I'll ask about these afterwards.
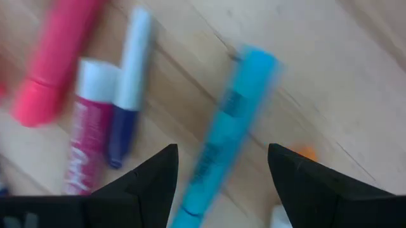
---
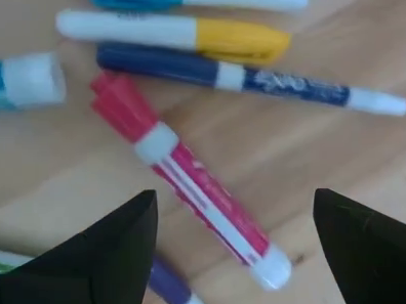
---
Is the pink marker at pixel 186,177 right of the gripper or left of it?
left
